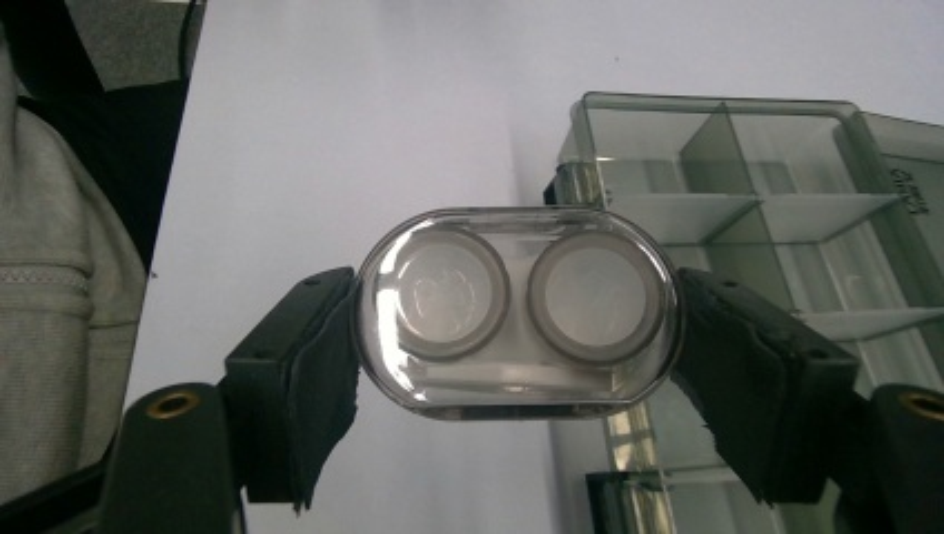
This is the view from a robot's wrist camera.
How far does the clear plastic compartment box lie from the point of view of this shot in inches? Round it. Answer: around 8in
